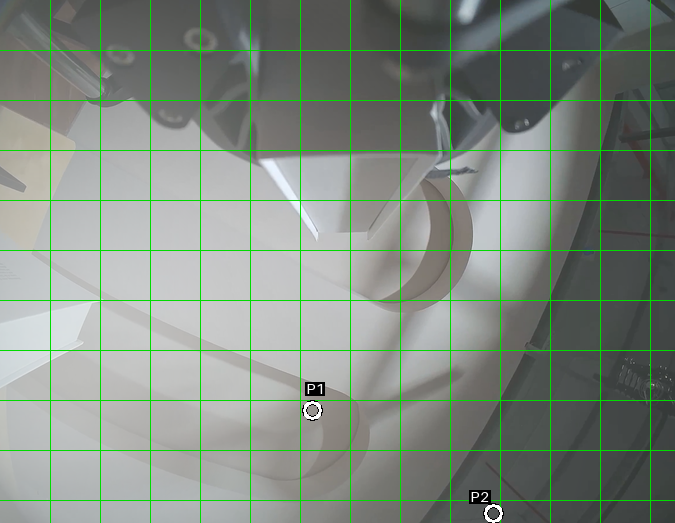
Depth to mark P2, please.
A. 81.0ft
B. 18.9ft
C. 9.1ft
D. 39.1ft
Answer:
C. 9.1ft
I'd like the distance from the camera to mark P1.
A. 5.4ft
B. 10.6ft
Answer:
A. 5.4ft
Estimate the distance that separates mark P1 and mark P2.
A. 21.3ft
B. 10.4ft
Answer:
B. 10.4ft
